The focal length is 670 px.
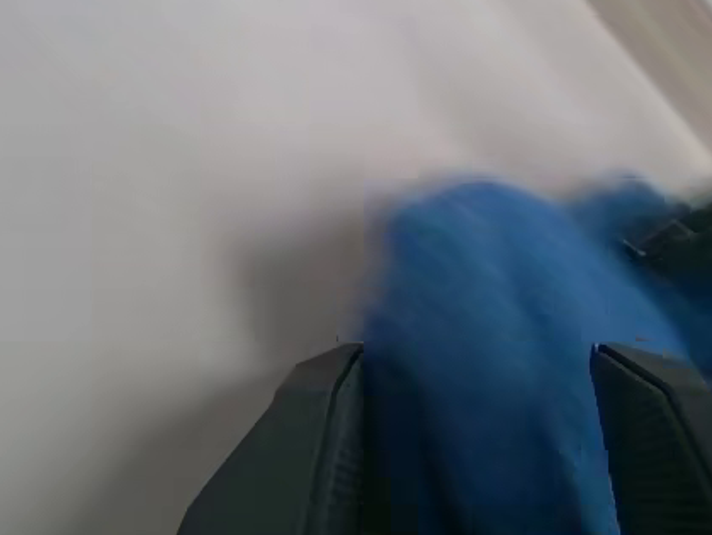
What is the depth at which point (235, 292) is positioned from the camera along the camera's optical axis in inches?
3.84

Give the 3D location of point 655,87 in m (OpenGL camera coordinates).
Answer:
(0.125, 0.076, -0.274)

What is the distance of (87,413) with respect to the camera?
80 mm

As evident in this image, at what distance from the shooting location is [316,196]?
114mm

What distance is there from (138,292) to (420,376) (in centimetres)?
4.0

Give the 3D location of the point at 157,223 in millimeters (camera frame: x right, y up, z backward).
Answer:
(-28, 6, -100)

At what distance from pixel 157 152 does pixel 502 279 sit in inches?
2.30

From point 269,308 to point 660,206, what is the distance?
4.68 inches

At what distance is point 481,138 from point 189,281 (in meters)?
0.09

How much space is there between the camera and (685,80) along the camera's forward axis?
30.8 centimetres

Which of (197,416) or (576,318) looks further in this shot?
(576,318)

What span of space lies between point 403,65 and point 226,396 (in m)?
0.10

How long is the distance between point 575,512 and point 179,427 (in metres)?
0.05

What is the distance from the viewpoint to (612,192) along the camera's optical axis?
17.3cm

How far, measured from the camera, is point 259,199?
0.11m

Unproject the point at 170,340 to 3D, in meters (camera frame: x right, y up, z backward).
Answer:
(-0.024, -0.010, -0.089)

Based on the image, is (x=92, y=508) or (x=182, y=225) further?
(x=182, y=225)

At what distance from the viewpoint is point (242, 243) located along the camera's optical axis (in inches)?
4.10

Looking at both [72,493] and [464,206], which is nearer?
[72,493]

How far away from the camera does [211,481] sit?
0.07 metres

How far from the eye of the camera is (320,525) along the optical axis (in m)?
0.06
